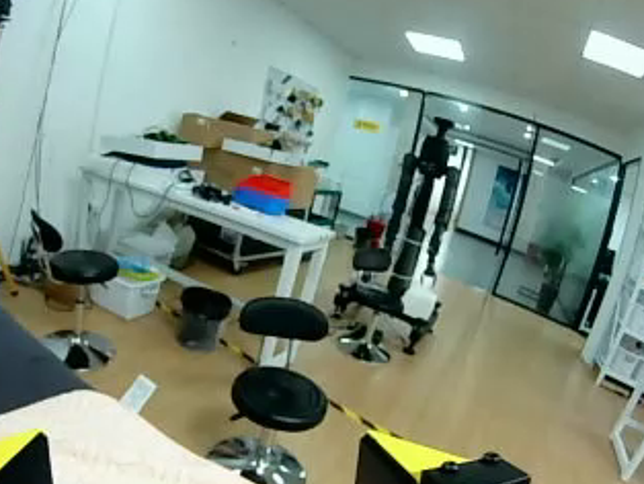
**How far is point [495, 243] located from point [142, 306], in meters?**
~3.8 metres

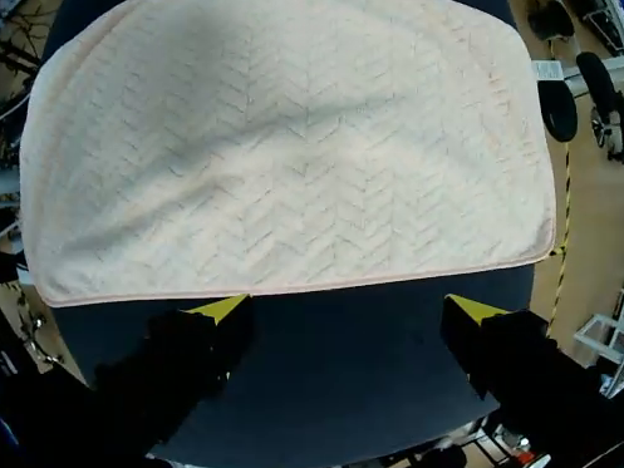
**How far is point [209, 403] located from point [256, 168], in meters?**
~0.3 metres

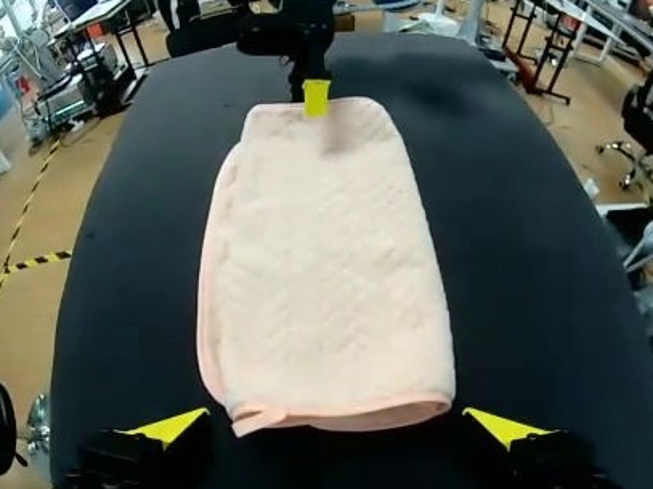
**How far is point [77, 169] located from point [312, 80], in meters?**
~1.8 metres

